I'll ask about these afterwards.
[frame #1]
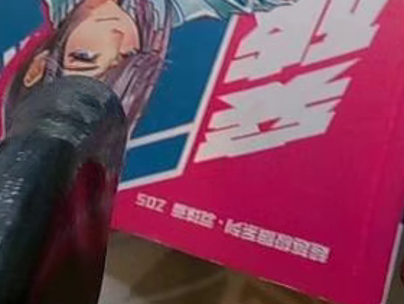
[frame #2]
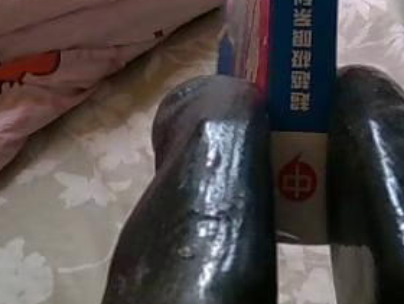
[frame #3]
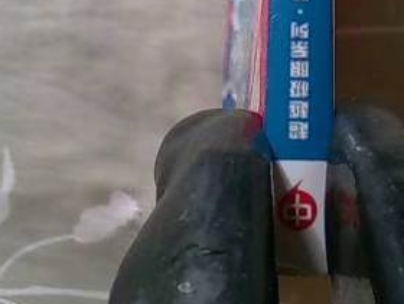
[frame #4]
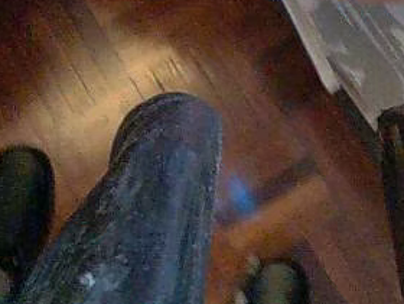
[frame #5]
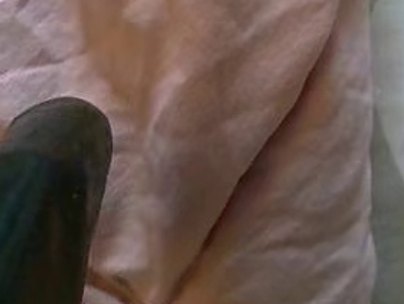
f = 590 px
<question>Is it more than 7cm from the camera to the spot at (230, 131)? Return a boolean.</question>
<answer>true</answer>
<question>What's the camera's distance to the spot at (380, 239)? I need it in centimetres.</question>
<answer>15.1</answer>
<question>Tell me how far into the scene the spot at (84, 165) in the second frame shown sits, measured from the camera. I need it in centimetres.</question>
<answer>53.9</answer>
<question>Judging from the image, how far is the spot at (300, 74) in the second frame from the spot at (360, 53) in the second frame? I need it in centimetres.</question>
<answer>49.2</answer>
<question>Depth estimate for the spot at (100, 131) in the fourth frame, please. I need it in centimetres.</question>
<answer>68.7</answer>
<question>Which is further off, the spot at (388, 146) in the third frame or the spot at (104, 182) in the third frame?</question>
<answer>spot at (104, 182) in the third frame</answer>
